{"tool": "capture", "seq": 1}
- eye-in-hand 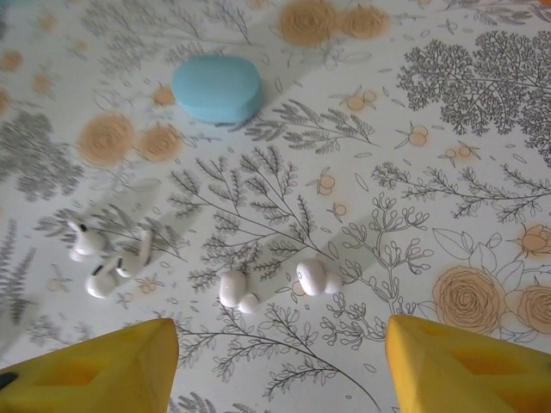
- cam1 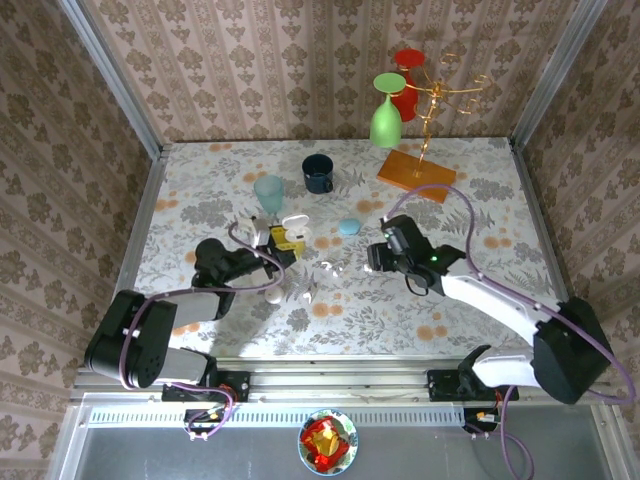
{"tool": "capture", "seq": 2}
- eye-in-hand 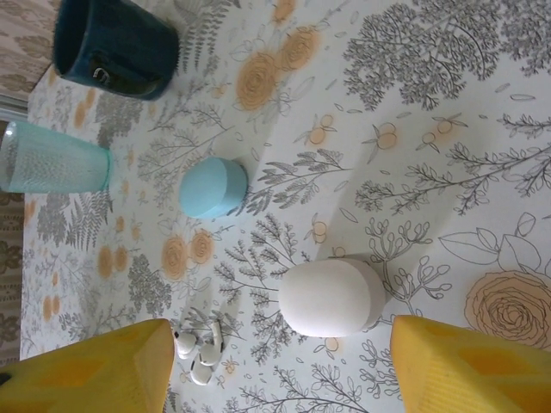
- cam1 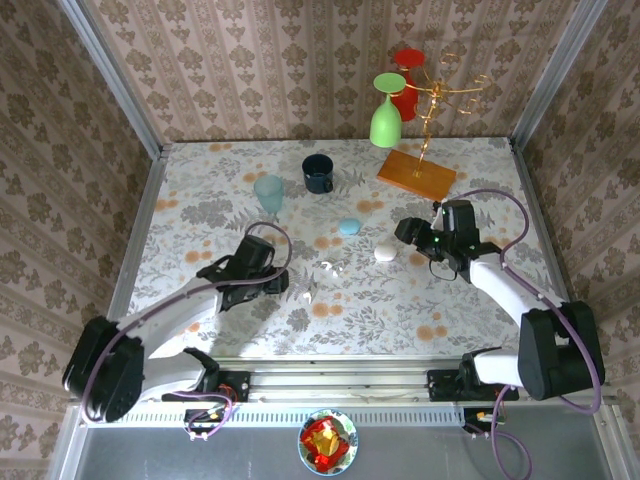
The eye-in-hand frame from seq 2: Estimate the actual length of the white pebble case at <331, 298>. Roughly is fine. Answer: 0.06 m
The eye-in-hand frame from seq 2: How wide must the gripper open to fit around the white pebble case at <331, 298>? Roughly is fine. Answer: 0.04 m
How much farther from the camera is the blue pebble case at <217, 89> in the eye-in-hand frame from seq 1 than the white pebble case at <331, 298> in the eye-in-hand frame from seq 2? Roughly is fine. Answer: 0.04 m
